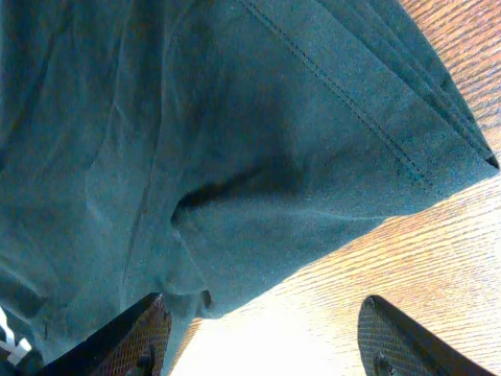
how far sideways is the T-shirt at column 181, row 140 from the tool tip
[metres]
0.051 m to the left.

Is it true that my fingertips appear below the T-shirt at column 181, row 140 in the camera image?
Yes.

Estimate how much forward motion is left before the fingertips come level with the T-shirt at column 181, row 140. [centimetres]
12.8 cm.

